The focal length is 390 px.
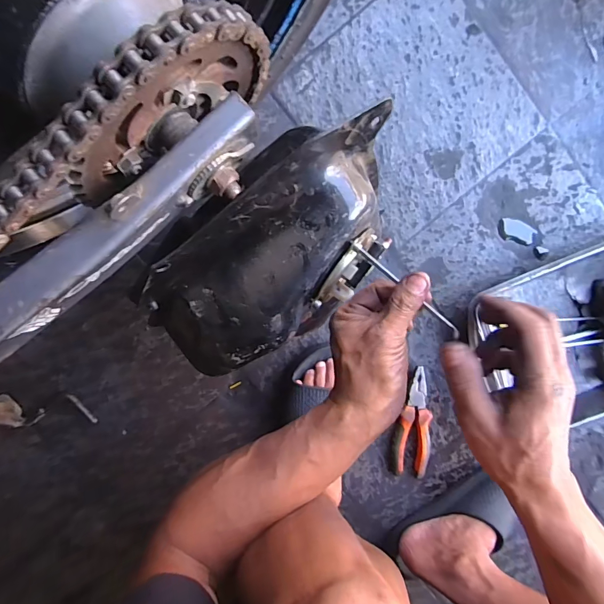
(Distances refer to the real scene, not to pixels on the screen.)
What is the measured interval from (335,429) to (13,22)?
1.053 feet

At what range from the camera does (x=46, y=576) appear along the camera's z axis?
0.623m

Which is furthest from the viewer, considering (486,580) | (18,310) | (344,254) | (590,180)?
(590,180)

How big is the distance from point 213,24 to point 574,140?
603mm

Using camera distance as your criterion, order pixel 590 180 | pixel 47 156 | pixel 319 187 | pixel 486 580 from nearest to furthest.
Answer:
pixel 47 156 < pixel 319 187 < pixel 486 580 < pixel 590 180

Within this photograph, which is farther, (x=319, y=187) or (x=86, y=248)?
(x=319, y=187)

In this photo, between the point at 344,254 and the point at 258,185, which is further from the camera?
the point at 344,254

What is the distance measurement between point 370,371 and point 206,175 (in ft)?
0.608

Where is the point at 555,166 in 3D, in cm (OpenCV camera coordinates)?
(37.9, -20.3, 58.7)

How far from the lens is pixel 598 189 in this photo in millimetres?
591

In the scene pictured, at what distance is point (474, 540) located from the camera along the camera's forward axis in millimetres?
556

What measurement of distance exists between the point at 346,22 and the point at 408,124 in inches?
6.53

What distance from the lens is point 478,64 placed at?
1.862ft

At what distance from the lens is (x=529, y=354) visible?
0.880 ft

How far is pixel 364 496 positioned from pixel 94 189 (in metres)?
0.592

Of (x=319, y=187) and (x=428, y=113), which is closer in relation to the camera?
(x=319, y=187)

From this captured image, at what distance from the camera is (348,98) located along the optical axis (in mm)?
565

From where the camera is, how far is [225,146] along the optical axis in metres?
0.250

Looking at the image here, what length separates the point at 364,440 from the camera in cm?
32.1

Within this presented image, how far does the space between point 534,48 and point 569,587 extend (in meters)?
0.662

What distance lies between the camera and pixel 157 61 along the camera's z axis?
0.609 feet

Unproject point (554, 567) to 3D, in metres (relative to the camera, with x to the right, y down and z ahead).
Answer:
(0.185, 0.195, 0.287)

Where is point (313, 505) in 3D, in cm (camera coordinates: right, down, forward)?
(1.0, 18.5, 35.6)
